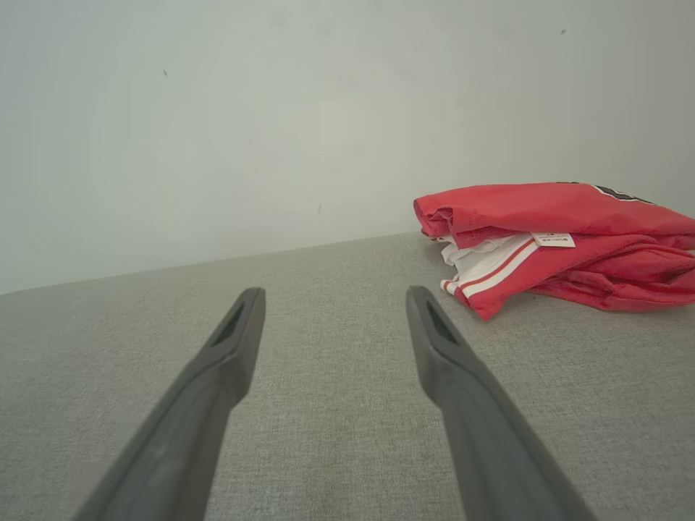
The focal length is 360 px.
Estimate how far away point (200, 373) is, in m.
0.076
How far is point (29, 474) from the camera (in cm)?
20.2
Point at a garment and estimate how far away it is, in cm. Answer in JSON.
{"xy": [628, 270], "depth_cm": 24.2}
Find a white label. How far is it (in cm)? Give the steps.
Pixel: (548, 239)
Edge pixels: (535, 239), (572, 240)
Size in the image = √((572 - 535)² + (240 - 239)²) = 37 px
Physical size ≈ 2.5 cm
Distance from the camera = focal length · physical size / size in the image = 360 · 2.5 / 37 = 24.3 cm
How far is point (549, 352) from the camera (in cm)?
22.8
